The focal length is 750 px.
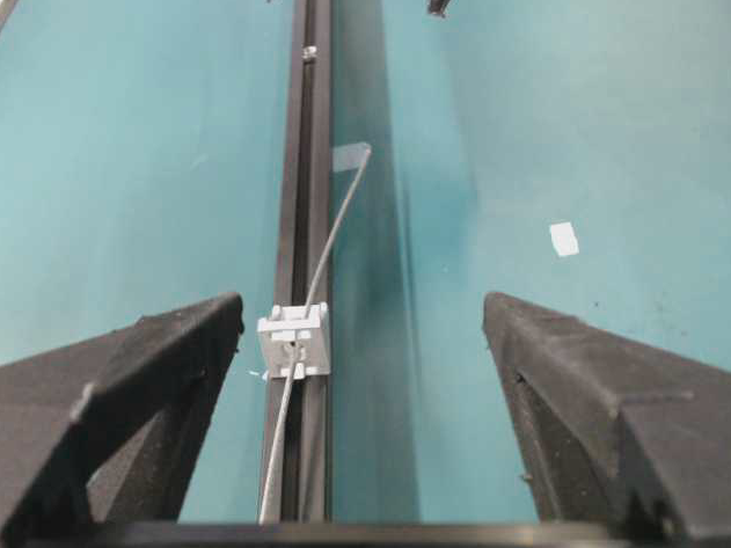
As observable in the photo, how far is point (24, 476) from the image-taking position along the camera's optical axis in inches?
2.78

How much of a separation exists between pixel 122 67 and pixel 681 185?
308mm

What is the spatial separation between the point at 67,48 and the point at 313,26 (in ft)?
0.510

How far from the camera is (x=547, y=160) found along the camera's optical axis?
0.360 m

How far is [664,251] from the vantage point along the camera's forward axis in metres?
0.318

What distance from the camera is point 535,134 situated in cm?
37.3

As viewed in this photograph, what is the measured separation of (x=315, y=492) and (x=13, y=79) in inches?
13.22

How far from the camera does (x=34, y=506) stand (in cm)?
7.1

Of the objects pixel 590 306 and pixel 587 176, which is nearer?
pixel 590 306

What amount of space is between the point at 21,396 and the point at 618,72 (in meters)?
0.382

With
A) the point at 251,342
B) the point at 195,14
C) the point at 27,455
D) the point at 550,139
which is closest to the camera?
the point at 27,455

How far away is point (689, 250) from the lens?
31.7 cm

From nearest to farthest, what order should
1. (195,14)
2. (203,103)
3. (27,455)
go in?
(27,455) → (203,103) → (195,14)

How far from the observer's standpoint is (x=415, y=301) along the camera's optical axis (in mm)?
309

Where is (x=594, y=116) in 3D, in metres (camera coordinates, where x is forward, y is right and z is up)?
(0.380, 0.115, 0.079)

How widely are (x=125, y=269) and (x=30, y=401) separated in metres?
0.256

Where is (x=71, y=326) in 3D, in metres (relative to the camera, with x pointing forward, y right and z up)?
(0.311, -0.122, -0.022)

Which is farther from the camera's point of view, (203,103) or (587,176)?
(203,103)

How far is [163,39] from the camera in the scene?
450 millimetres

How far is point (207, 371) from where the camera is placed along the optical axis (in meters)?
0.133

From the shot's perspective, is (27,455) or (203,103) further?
(203,103)

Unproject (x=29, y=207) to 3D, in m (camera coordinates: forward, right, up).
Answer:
(0.360, -0.161, 0.032)

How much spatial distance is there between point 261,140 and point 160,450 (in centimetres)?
28.0
